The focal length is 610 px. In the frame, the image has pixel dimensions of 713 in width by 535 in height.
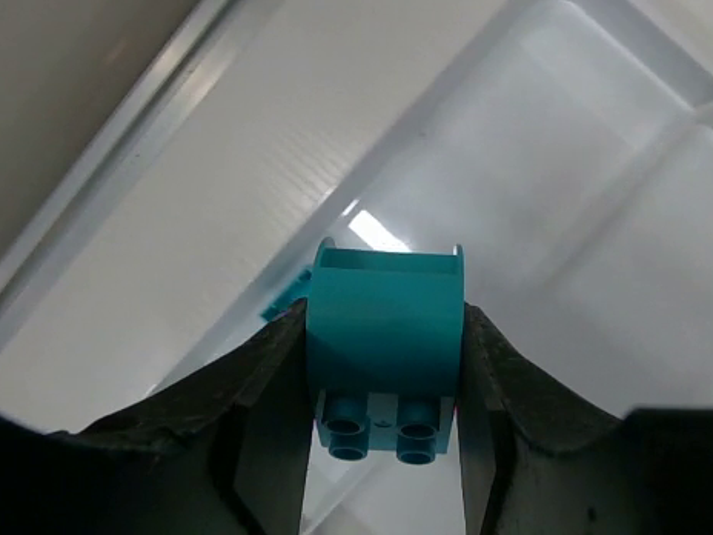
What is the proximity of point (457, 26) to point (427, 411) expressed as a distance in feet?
0.66

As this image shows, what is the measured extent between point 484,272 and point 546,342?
4.1cm

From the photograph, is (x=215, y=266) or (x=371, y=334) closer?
(x=371, y=334)

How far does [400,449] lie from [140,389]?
204 millimetres

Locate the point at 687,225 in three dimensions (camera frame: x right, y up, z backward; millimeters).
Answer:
(146, 19, -253)

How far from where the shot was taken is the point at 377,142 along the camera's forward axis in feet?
0.90

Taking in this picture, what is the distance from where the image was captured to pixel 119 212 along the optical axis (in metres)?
0.31

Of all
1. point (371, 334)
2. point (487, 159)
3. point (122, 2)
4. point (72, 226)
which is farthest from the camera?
point (72, 226)

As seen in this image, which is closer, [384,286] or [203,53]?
[384,286]

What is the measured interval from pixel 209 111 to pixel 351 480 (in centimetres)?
18.7

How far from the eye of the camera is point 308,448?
133 millimetres

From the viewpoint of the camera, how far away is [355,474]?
0.928 feet

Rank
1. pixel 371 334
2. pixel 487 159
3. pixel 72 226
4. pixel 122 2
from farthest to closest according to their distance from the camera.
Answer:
1. pixel 72 226
2. pixel 122 2
3. pixel 487 159
4. pixel 371 334

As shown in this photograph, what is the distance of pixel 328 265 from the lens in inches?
5.35

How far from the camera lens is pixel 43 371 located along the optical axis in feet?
1.04

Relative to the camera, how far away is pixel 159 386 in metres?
0.30

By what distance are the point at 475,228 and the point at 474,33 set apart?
8.5 cm

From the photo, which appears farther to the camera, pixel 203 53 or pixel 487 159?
pixel 203 53

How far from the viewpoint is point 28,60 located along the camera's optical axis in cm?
27.4

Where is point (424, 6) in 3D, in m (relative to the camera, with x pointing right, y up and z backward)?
(0.032, 0.121, -0.274)

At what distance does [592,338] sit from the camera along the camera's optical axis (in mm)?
262

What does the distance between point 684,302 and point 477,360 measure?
0.20 m

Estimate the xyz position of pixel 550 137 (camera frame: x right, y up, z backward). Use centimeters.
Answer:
(8.7, 5.8, -26.2)
